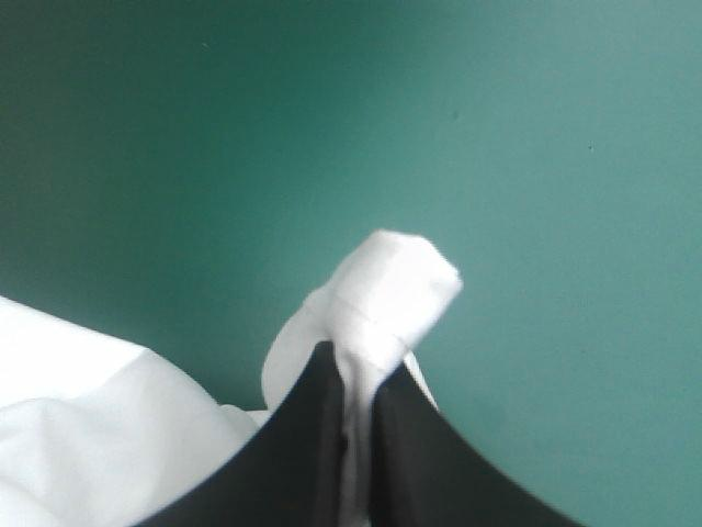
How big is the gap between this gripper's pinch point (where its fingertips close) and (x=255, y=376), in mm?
145

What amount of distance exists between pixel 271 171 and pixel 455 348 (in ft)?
0.430

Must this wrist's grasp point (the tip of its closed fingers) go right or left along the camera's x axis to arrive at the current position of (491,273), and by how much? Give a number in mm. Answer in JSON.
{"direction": "right", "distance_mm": 68}

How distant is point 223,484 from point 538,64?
0.952ft

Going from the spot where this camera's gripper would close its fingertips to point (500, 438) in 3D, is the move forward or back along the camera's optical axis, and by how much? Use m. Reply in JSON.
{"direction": "forward", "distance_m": 0.117}

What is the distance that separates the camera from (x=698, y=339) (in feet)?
0.812

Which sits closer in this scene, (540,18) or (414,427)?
(414,427)

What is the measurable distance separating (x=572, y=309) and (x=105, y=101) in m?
0.272

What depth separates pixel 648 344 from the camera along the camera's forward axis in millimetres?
248

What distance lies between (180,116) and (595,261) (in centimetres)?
23.0

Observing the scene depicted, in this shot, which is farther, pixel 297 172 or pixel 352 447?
pixel 297 172

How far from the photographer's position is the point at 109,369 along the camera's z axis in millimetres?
261

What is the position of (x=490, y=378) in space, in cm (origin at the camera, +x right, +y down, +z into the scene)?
(6.4, 6.4, 24.8)

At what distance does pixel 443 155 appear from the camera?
0.286m

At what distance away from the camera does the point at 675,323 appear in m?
0.250

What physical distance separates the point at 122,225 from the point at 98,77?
0.096 m

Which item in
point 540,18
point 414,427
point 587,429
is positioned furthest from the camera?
point 540,18

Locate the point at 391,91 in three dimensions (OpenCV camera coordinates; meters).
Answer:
(0.023, -0.081, 0.301)

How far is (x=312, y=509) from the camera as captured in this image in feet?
0.203

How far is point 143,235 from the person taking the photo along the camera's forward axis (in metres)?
0.282

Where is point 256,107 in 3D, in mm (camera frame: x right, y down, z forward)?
(-52, -73, 303)

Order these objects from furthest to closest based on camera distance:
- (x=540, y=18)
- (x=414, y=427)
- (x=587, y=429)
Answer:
(x=540, y=18)
(x=587, y=429)
(x=414, y=427)

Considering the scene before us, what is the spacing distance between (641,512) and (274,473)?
220mm

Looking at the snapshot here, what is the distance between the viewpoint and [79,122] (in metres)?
0.307

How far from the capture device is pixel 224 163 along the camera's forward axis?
29.3 centimetres

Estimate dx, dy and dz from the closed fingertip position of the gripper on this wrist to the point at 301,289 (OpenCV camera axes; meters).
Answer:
(-0.025, -0.007, 0.145)

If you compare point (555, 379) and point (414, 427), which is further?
point (555, 379)
